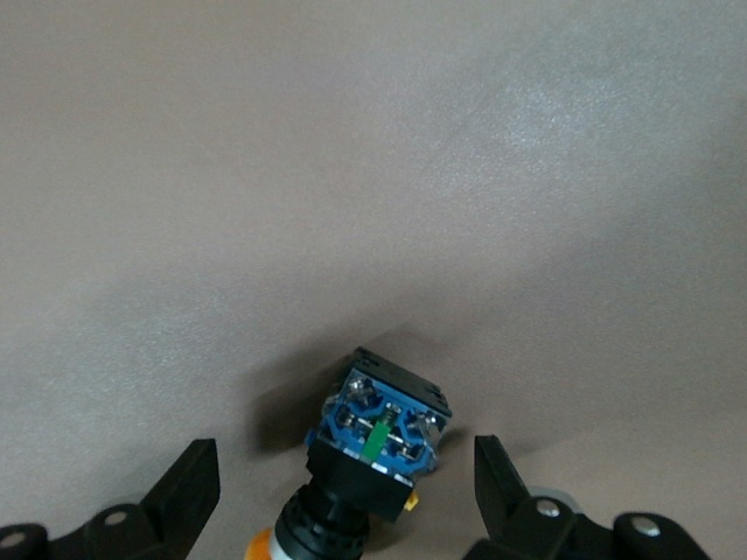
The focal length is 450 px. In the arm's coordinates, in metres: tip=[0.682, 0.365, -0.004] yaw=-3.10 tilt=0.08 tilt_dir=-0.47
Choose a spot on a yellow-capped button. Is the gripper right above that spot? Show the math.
Yellow-capped button: pixel (370, 450)
Going straight down, the gripper lands at: (346, 446)
Gap right in the image ≈ 0.010 m
Gap up in the image ≈ 0.012 m
Image right, in the arm's axes = (cos(yaw), sin(yaw)) = (cos(-3.10), sin(-3.10)) = (-0.999, -0.042)
Image up, in the arm's axes = (-sin(yaw), cos(yaw)) = (0.042, -0.999)
Move = gap right × image right + gap up × image up = 0.010 × (-0.999, -0.042) + 0.012 × (0.042, -0.999) = (-0.009, -0.012) m
New position = tip + move = (0.682, 0.365) + (-0.009, -0.012) = (0.673, 0.353) m
Length of the move = √((-0.009)² + (-0.012)²) = 0.015 m
Lined up (within 0.02 m)? 0.015 < 0.02, so yes
